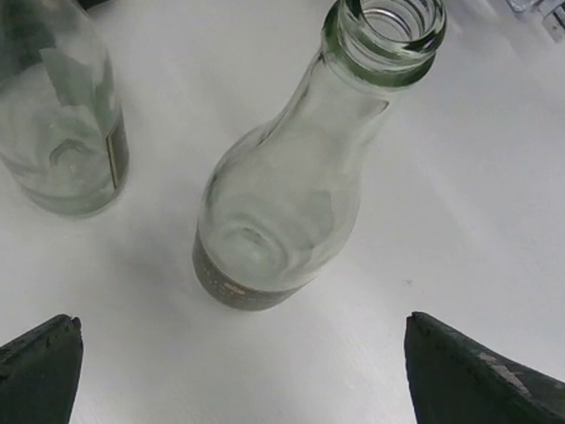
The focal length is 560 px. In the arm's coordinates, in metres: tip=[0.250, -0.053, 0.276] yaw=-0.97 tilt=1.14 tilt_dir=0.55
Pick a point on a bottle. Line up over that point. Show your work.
Bottle: pixel (35, 68)
Where the gripper would land: (208, 372)
Offset right in the image ≈ -0.085 m
Offset up in the image ≈ 0.127 m
Image right, in the arm's axes = (cos(yaw), sin(yaw)) = (cos(-0.97), sin(-0.97)) = (0.565, -0.825)
Image up, in the arm's axes = (-sin(yaw), cos(yaw)) = (0.825, 0.565)
Move = offset right × image right + offset up × image up = -0.085 × (0.565, -0.825) + 0.127 × (0.825, 0.565) = (0.057, 0.142) m
Target = tip + move = (0.250, -0.053) + (0.057, 0.142) = (0.307, 0.089) m
Distance to move = √(0.057² + 0.142²) = 0.153 m
Lined up to begin with (within 0.02 m)? 0.153 ≥ 0.02, so no
